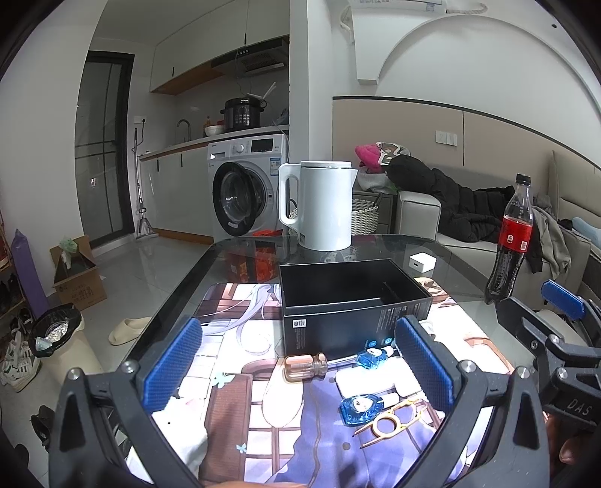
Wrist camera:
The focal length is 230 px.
What's the camera's distance to the small blue figure charm @ (x=372, y=357) in millimetres?
Answer: 214
Am I right that the printed mat @ (x=233, y=375) is closer to the camera than the spot at (x=325, y=266), or not?
Answer: yes
Depth reading at the gold wishbone-shaped clip @ (x=391, y=424) in millimetres?
Answer: 157
How much distance separates the camera from the open black cardboard box @ (x=353, y=297) in millimetres?
Answer: 350
Along the viewing direction, how far away is the spot at (x=204, y=425) in millimetres?
Answer: 156
Verify: the spot at (x=384, y=422) has smaller depth from the camera than the spot at (x=166, y=259).
Answer: yes
